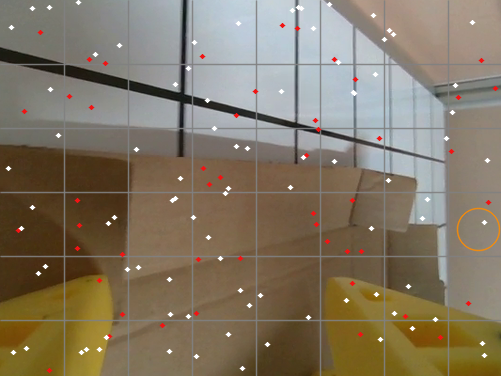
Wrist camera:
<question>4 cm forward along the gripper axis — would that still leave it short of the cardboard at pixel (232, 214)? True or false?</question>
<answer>True</answer>
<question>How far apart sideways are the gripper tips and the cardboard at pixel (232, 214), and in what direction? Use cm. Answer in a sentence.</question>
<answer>The lateral offset of the cardboard at pixel (232, 214) from the gripper fingertips is 0.8 cm to the right.</answer>
